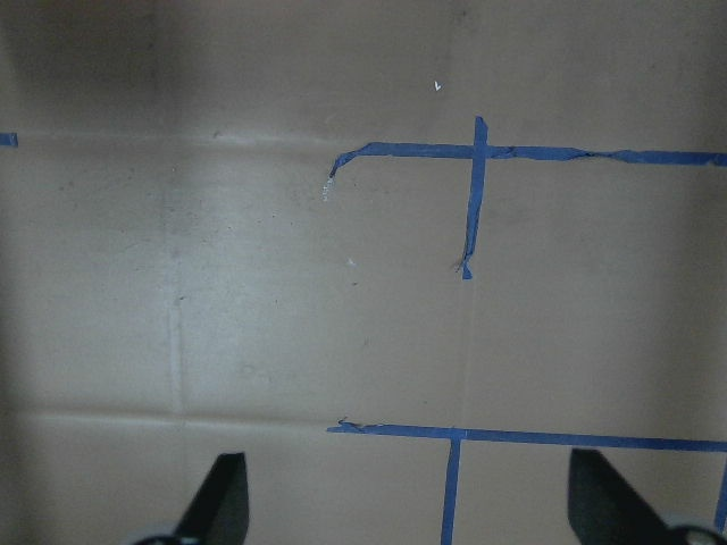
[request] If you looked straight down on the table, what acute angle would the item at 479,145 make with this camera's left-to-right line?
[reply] 87 degrees
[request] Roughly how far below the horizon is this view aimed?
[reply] 77 degrees
